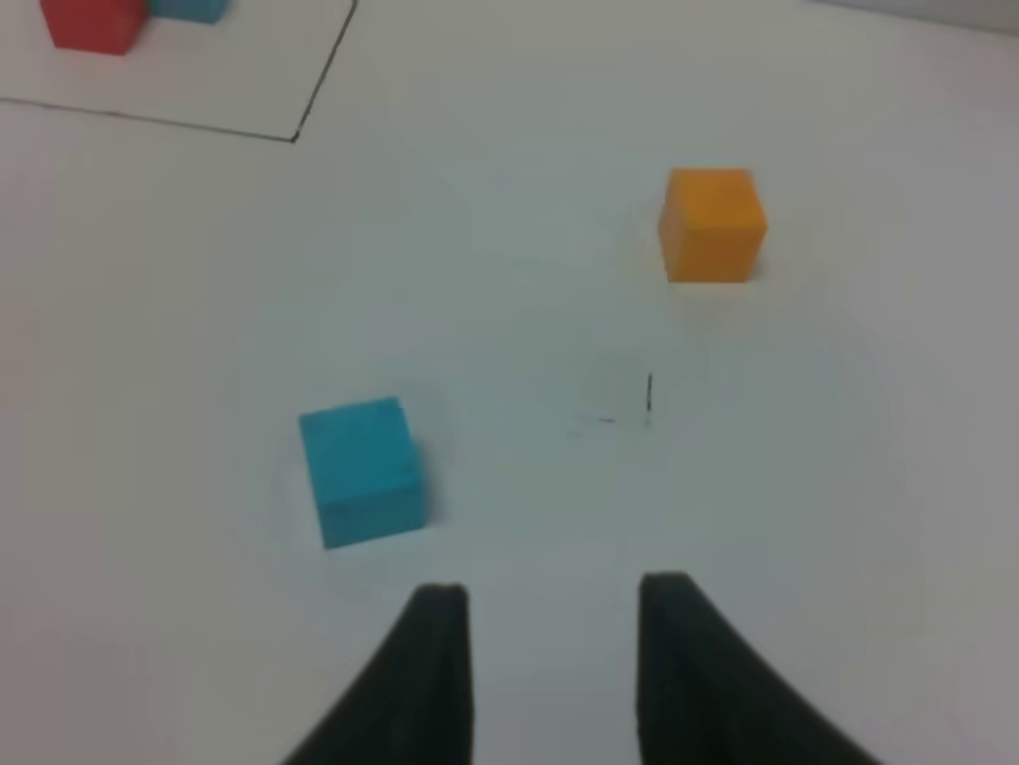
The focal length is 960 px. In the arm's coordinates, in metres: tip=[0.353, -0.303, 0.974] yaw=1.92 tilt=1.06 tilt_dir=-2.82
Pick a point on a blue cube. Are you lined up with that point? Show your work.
Blue cube: pixel (363, 469)
Spot straight below the gripper: below the picture
Error right in the picture ≈ -0.050 m
Error up in the picture ≈ 0.150 m
Picture right, in the arm's axes = (cos(yaw), sin(yaw)) = (cos(1.92), sin(1.92)) = (-0.342, 0.940)
Picture up, in the arm's axes = (-sin(yaw), cos(yaw)) = (-0.940, -0.342)
Move = error right × picture right + error up × picture up = -0.050 × (-0.342, 0.940) + 0.150 × (-0.940, -0.342) = (-0.124, -0.098) m
Target = tip + move = (0.353, -0.303) + (-0.124, -0.098) = (0.229, -0.401) m
Length of the move = √((-0.124)² + (-0.098)²) = 0.158 m
Lined up (within 0.02 m)? 0.158 ≥ 0.02, so no
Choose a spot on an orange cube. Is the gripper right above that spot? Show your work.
Orange cube: pixel (712, 223)
Spot straight below the gripper: below the picture
Error right in the picture ≈ 0.102 m
Error up in the picture ≈ 0.287 m
Picture right, in the arm's axes = (cos(yaw), sin(yaw)) = (cos(1.92), sin(1.92)) = (-0.342, 0.940)
Picture up, in the arm's axes = (-sin(yaw), cos(yaw)) = (-0.940, -0.342)
Move = error right × picture right + error up × picture up = 0.102 × (-0.342, 0.940) + 0.287 × (-0.940, -0.342) = (-0.305, -0.002) m
Target = tip + move = (0.353, -0.303) + (-0.305, -0.002) = (0.048, -0.305) m
Length of the move = √((-0.305)² + (-0.002)²) = 0.305 m
Lined up (within 0.02 m)? 0.305 ≥ 0.02, so no
